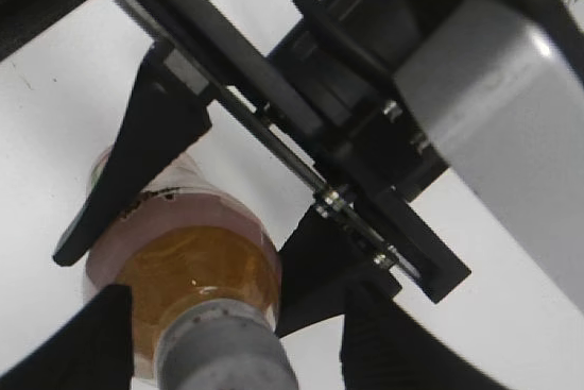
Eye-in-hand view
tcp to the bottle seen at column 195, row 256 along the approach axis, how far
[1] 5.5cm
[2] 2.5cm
[2] 2.5cm
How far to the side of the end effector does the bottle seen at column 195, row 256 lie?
1.2cm to the left
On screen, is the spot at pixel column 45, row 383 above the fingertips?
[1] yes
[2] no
[2] no
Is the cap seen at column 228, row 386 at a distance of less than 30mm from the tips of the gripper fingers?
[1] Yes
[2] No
[1] Yes
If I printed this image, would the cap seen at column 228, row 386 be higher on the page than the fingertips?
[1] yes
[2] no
[2] no
